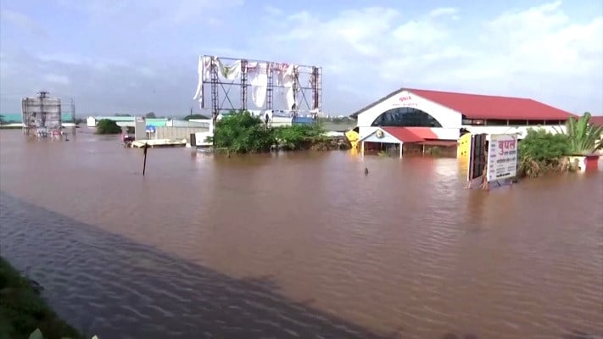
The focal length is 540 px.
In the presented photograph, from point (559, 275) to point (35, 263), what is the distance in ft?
26.8

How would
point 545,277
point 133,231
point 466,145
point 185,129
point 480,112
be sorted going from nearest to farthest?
point 545,277, point 133,231, point 466,145, point 480,112, point 185,129

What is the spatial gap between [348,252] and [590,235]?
216 inches

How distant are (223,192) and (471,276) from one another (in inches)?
382

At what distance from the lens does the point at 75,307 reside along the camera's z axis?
6.64 metres

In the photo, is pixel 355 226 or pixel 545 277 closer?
pixel 545 277

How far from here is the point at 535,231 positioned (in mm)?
11406

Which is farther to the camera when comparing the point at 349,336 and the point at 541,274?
the point at 541,274

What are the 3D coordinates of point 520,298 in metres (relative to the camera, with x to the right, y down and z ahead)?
(2.94, 1.74, 7.29)

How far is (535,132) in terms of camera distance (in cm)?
2439

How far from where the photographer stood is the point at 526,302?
7.13 meters

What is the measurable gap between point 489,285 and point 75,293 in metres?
5.74

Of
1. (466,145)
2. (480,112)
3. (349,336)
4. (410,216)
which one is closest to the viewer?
(349,336)

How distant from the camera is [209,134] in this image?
1436 inches

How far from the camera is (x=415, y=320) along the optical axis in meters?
6.46

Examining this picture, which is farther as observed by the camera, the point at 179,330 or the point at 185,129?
the point at 185,129

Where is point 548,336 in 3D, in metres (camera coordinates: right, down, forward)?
(2.79, 1.89, 6.13)

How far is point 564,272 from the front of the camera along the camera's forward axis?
853 centimetres

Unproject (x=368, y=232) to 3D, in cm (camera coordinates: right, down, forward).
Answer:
(137, 129, 1111)

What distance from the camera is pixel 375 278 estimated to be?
26.3ft

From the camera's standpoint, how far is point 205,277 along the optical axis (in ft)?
26.0

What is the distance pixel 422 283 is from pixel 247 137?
26.1 metres

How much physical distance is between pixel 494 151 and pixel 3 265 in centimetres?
1495
